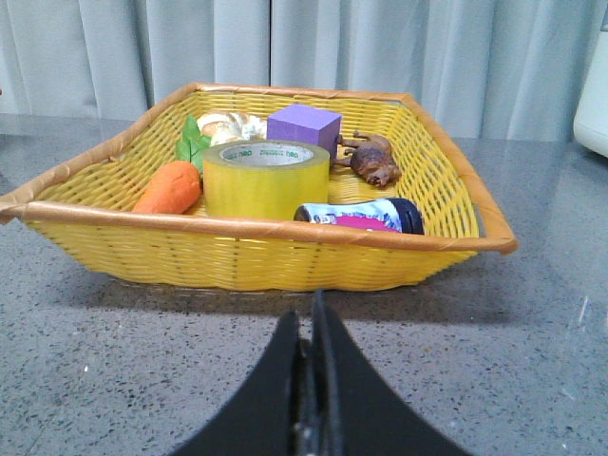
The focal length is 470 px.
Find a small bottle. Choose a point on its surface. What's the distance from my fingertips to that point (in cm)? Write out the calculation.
Where the fingertips would meet: at (313, 345), depth ≈ 11.7 cm
Small bottle: at (361, 216), depth ≈ 29.8 cm
Ahead = object depth - fingertip depth = 29.8 - 11.7 = 18.1 cm
Right of the fingertips ≈ 3.6 cm
Down from the fingertips ≈ -3.2 cm
Distance = √(ahead² + right² + down²) = √(18.1² + 3.6² + (-3.2)²) = 18.7 cm
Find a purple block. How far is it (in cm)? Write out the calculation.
Location: (303, 127)
Edge pixels: (270, 116), (337, 137)
Size in pixels = √((337 - 270)² + (137 - 116)²) = 70 px
Physical size ≈ 7.5 cm
Depth = focal length · physical size / size in pixels = 470 · 7.5 / 70 = 50.4 cm
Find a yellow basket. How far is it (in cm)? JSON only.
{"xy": [257, 257], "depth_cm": 26.5}
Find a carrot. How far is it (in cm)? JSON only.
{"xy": [169, 188], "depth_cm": 37.6}
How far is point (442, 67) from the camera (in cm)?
70.4
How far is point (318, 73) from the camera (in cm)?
73.9
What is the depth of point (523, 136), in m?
0.737
